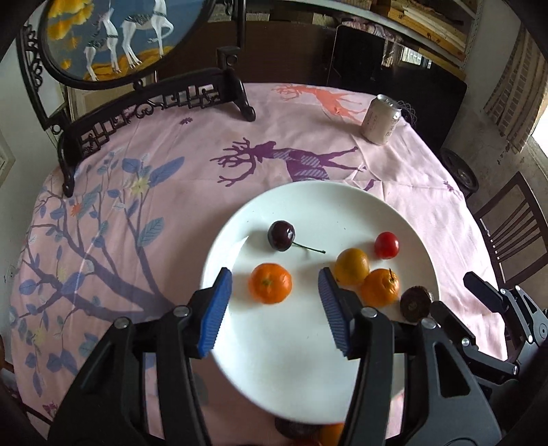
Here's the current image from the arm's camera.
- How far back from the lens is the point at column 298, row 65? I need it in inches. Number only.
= 32.2
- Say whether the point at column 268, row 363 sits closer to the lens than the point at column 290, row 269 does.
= yes
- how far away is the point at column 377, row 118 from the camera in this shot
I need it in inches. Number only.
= 12.8
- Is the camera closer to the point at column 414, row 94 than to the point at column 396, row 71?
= yes
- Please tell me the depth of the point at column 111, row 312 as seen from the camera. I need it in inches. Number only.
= 6.4
